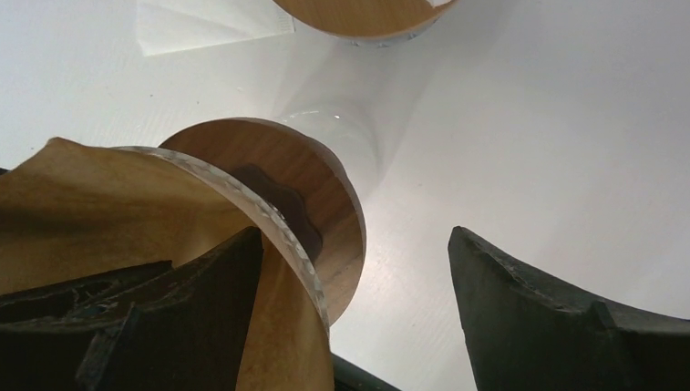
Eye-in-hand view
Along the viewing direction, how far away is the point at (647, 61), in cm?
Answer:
24.8 centimeters
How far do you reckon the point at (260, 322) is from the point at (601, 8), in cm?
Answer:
27.7 centimeters
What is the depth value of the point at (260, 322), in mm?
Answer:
154 millimeters
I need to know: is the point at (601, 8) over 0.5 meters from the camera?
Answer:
no
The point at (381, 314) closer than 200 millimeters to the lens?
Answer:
no
